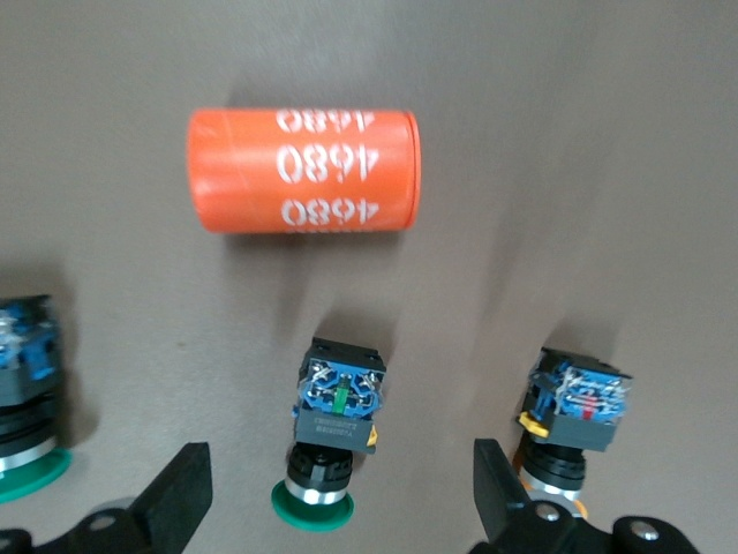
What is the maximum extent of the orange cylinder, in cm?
approximately 8.1 cm

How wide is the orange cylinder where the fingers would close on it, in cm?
approximately 4.5 cm

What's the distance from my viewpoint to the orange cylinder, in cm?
approximately 15.6 cm

